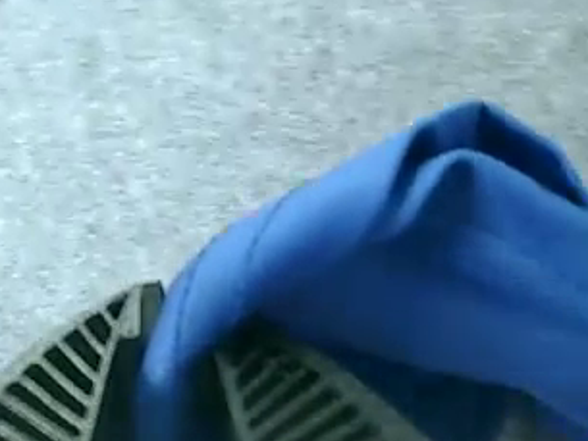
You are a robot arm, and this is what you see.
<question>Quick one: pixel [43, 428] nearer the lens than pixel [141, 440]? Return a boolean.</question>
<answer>true</answer>
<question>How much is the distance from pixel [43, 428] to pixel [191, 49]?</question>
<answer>32.1 centimetres</answer>
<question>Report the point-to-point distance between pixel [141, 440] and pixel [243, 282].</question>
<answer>2.7 centimetres</answer>
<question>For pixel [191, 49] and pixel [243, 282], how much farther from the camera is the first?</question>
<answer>28.1 centimetres</answer>
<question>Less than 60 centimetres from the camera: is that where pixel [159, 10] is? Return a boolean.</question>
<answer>true</answer>
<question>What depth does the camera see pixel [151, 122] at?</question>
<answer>39.5 centimetres</answer>
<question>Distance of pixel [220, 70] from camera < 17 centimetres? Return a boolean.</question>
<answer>false</answer>
